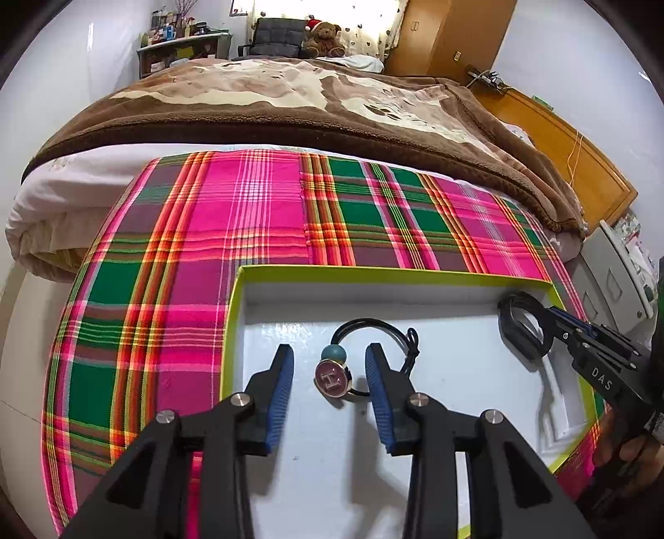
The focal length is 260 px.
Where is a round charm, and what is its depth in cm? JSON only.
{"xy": [333, 380], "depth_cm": 12.2}
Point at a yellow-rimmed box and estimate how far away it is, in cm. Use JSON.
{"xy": [330, 464], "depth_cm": 10.5}
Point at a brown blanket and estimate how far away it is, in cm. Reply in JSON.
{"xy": [418, 122], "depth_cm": 70.0}
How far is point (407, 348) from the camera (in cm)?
14.9
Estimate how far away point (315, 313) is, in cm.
15.0
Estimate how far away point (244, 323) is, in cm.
13.4
